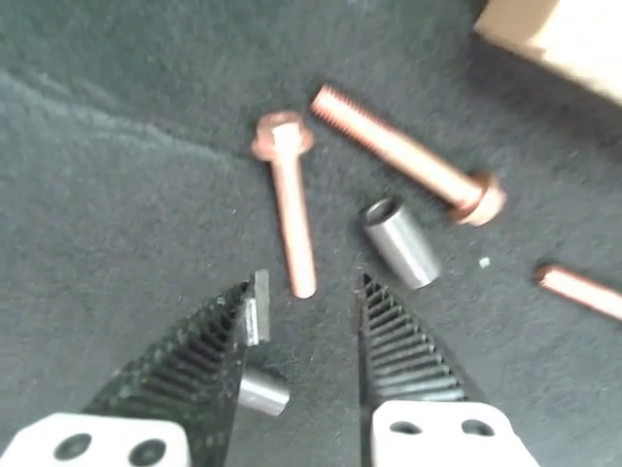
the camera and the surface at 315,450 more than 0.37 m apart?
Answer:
no
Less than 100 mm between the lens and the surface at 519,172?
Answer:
no
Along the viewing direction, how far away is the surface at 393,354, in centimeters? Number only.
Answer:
9.1
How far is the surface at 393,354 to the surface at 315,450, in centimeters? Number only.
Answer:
15.2
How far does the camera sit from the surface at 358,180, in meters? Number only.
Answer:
0.147
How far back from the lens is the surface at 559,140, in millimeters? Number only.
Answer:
138
